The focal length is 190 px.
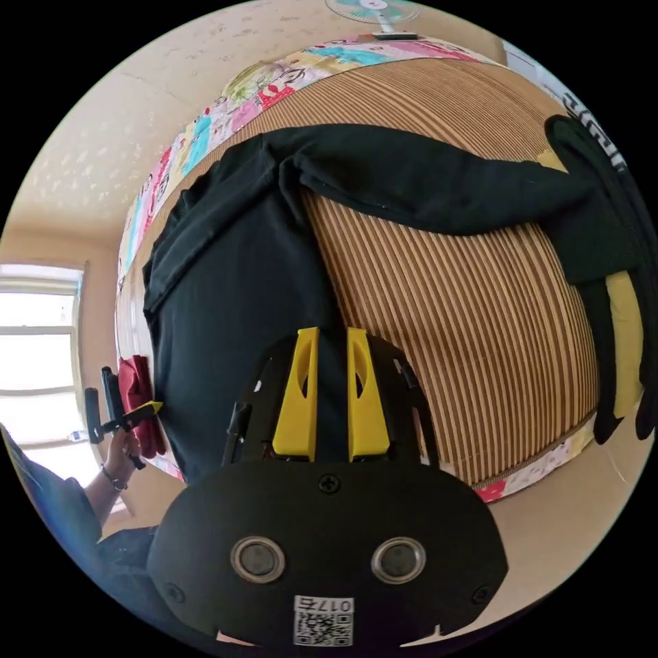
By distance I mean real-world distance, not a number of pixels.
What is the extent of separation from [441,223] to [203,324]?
0.954ft

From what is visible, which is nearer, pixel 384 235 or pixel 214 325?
pixel 384 235

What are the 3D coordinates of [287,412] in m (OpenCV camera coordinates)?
(-0.015, 0.030, 0.072)

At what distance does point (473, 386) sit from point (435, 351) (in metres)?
0.041

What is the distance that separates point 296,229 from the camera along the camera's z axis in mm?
184

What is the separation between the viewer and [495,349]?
11.2cm

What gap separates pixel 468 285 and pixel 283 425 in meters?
0.157

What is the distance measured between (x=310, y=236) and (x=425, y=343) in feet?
0.482

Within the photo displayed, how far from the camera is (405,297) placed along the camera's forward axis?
0.145 meters

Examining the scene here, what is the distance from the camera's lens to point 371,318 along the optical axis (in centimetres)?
15.6

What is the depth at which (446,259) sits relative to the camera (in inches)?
5.14

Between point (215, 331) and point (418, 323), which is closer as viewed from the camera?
point (418, 323)

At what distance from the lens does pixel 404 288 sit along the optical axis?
14.5 cm

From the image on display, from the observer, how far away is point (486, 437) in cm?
10.7

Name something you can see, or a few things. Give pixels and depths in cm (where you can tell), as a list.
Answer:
- patterned quilt (205, 123)
- mat (452, 323): 12.8 cm

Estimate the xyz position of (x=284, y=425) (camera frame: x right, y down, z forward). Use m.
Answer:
(-0.016, 0.033, 0.068)

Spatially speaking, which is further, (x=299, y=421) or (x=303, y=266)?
(x=303, y=266)

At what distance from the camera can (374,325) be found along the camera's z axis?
0.154 meters
